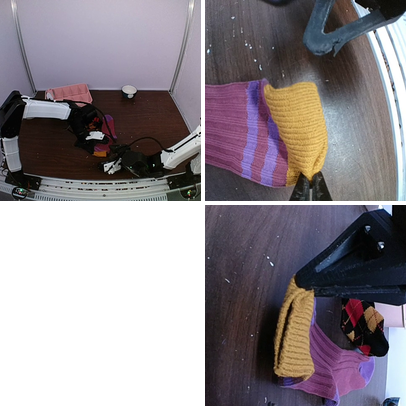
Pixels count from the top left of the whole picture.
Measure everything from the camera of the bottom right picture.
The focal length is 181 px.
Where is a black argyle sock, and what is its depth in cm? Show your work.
Pixel: (364, 323)
Edge pixels: (341, 326), (383, 329)
Span in the image = √((383 − 341)² + (329 − 326)²) = 42 px
Real span ≈ 6.5 cm
Depth = focal length × real span / span in the image = 181 × 6.5 / 42 = 28.0 cm
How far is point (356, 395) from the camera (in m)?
0.335
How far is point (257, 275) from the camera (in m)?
0.143
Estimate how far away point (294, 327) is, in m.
0.107
